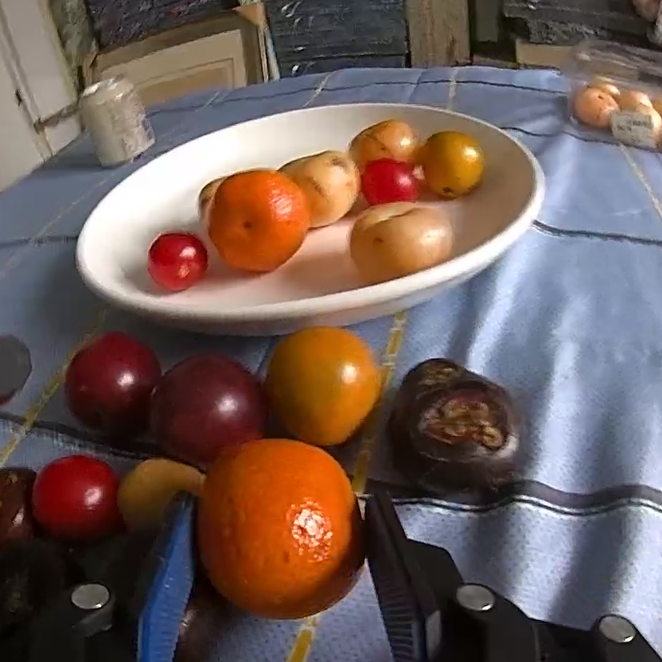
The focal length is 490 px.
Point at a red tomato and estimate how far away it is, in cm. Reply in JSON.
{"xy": [75, 497], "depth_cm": 14.7}
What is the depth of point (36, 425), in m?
0.21
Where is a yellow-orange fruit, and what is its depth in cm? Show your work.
Position in the image: (322, 383)
Endpoints: (267, 366), (377, 403)
Apparent span = √((377 - 267)² + (403 - 366)²) = 116 px
Physical span ≈ 3.8 cm
Depth = focal length × physical span / apparent span = 490 × 3.8 / 116 = 16.1 cm
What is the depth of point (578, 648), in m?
0.06
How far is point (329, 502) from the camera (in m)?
0.11
